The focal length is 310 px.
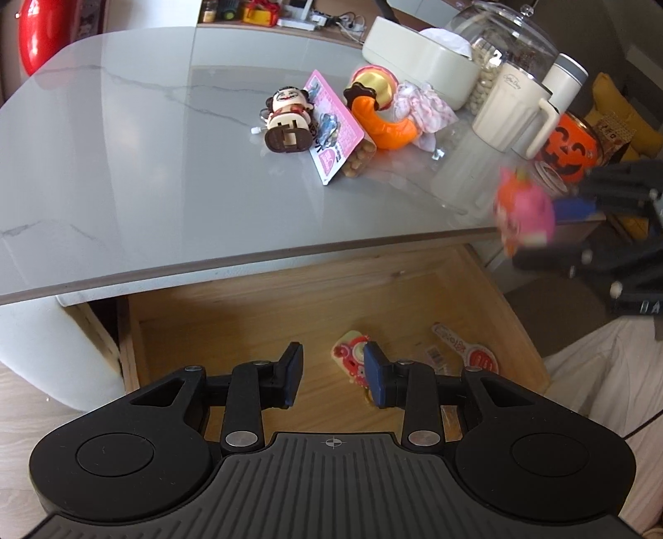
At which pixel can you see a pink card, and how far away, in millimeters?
(336,128), 184 millimeters

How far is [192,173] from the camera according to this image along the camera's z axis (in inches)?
6.42

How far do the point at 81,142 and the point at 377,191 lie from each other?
216 mm

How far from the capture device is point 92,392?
197 millimetres

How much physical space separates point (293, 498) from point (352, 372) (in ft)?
0.832

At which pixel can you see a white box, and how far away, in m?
(419, 66), 0.370 m

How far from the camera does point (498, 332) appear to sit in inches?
14.10

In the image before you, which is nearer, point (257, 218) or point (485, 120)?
point (257, 218)

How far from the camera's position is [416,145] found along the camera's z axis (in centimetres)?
26.6

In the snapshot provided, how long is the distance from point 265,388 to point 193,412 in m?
0.027

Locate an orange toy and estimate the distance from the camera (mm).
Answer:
[379,123], 234 mm

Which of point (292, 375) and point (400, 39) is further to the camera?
point (400, 39)

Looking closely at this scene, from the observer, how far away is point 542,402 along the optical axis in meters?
0.065

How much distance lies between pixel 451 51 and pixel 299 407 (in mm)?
482

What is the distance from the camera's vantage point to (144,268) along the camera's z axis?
12.0 cm

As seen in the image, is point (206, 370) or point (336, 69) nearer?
point (206, 370)

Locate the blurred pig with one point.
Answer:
[526, 211]

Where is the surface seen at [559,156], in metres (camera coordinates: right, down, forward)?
(0.412, -0.214, 0.425)

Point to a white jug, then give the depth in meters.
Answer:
[510, 120], 0.357 meters

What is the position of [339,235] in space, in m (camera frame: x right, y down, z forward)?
(0.004, -0.022, 0.169)

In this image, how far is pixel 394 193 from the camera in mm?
214

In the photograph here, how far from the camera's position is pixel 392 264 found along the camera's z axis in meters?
0.352

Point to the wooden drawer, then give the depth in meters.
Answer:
[249,315], 0.294 meters
